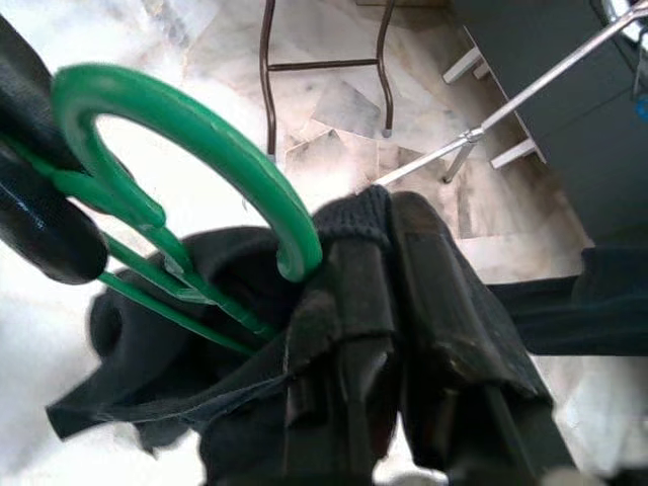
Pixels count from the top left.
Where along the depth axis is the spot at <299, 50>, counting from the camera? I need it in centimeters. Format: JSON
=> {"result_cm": 117.3}
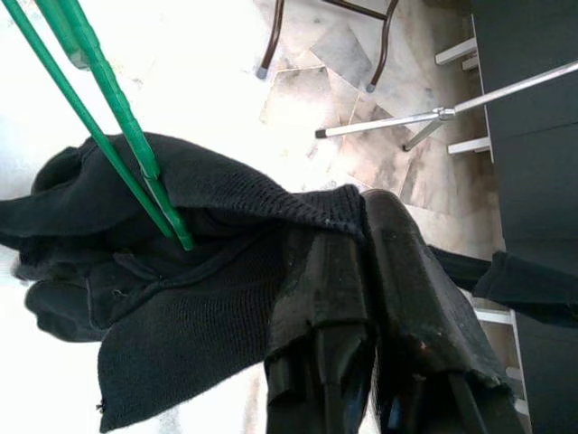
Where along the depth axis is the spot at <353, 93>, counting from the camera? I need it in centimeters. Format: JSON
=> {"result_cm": 116.2}
